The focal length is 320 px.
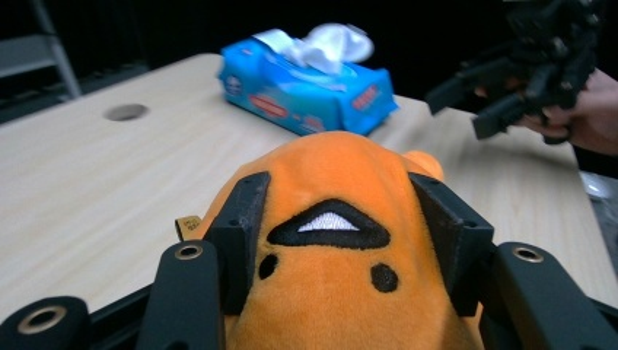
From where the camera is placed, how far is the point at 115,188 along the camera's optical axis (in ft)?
0.939

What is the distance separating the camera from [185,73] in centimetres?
50.7

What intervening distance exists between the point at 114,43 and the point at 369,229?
235.2cm

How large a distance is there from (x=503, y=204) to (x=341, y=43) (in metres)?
0.255

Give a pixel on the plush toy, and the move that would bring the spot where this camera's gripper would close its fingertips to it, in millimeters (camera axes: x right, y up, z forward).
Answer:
[343,241], offset (-1, -10, -31)

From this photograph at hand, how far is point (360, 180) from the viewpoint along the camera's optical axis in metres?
0.094

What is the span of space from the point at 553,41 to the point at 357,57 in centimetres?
20.5

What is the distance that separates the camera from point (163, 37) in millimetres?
1297

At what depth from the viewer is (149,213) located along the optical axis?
0.265m

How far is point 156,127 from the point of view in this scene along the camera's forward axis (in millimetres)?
375

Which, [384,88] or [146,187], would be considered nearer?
[146,187]

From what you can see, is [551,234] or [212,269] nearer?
[212,269]

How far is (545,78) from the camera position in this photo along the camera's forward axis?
0.264 meters

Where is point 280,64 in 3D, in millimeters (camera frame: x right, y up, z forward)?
(-33, 130, 372)

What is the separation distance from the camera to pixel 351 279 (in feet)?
0.250

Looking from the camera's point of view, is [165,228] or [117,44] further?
[117,44]

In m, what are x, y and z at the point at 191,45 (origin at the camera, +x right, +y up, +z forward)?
(-0.454, 0.500, 1.219)

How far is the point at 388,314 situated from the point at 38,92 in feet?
8.073
